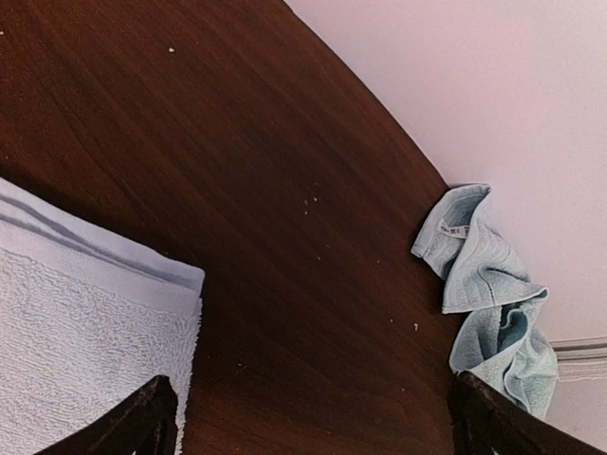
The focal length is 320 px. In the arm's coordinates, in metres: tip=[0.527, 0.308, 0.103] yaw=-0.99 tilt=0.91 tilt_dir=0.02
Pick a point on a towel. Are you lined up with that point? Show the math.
Towel: pixel (513, 302)
Spot straight below the gripper: (226, 367)
Gap right in the image ≈ 0.284 m
Gap up in the image ≈ 0.030 m
Image right, in the arm's axes = (cos(yaw), sin(yaw)) = (cos(-0.99), sin(-0.99)) = (0.549, -0.836)
Image up, in the arm's axes = (-sin(yaw), cos(yaw)) = (0.836, 0.549)
Move = gap right * image right + gap up * image up = 0.284 * (0.549, -0.836) + 0.030 * (0.836, 0.549) = (0.181, -0.221) m
Target = tip + move = (0.527, 0.308) + (0.181, -0.221) = (0.708, 0.087) m
Length of the move = sqrt(0.181^2 + (-0.221)^2) = 0.286 m
Lined up (within 0.02 m)? 0.286 >= 0.02, so no
